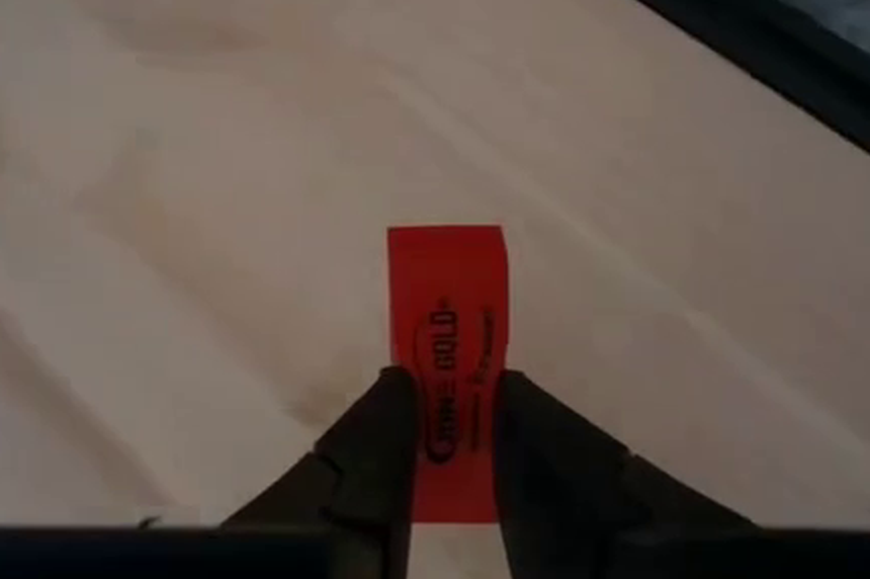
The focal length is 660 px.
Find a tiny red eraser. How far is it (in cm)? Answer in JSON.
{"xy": [450, 308], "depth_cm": 10.3}
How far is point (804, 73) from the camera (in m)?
0.17
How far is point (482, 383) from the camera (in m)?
0.10
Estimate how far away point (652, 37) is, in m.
0.18
